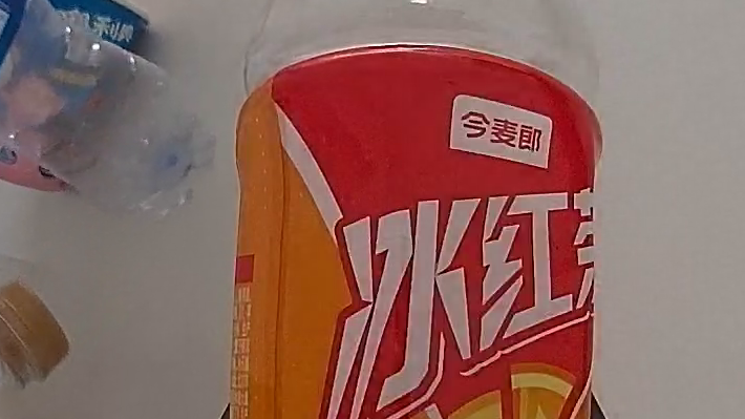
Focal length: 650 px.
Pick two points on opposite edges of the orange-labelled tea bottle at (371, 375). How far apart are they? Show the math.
Physical size ≈ 5.1 cm
Opposite edges: (232, 372), (588, 382)
Size in pixels = √((588 − 232)² + (382 − 372)²) = 356 px
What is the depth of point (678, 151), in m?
0.207
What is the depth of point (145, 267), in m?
0.287
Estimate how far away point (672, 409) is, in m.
0.185
